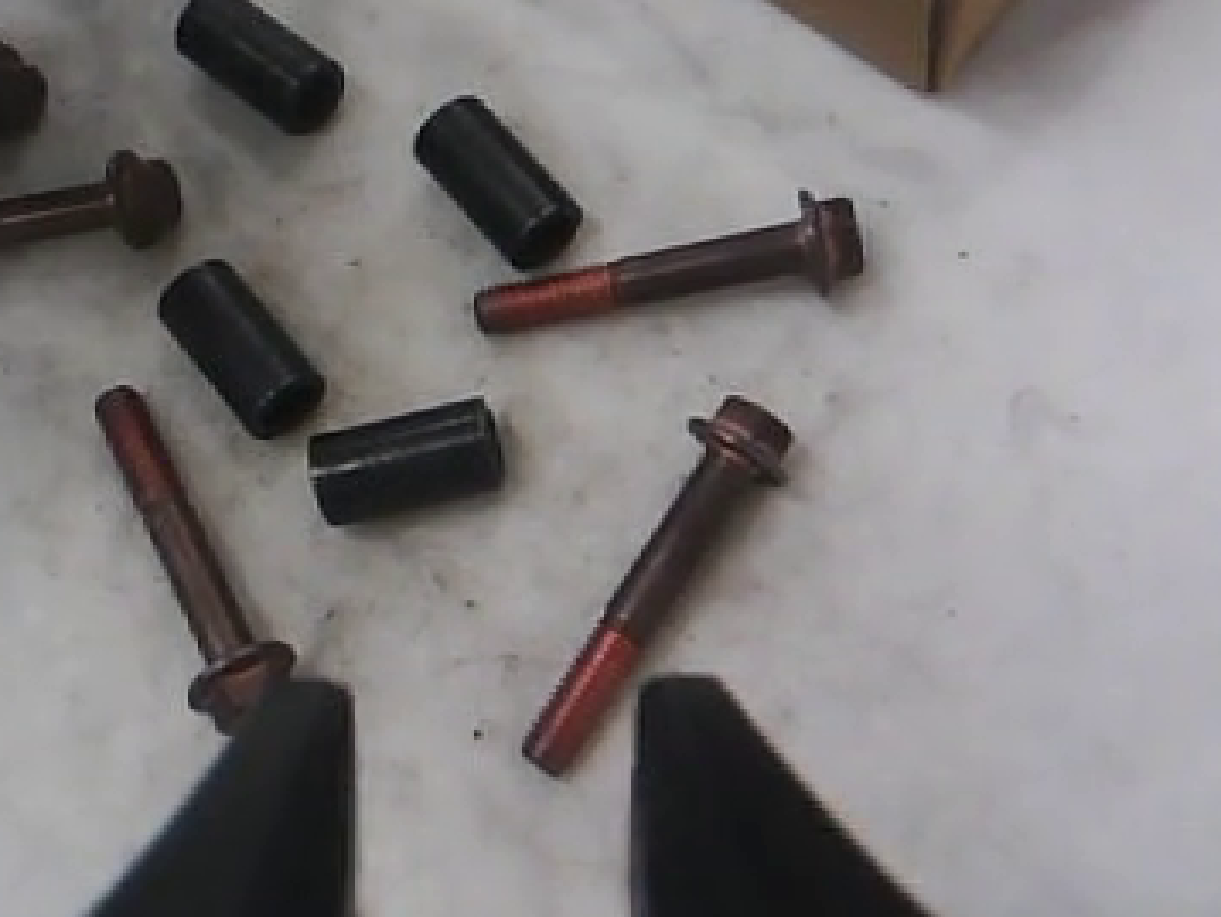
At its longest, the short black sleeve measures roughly 1.4 inches.
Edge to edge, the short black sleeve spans 0.7 inches.
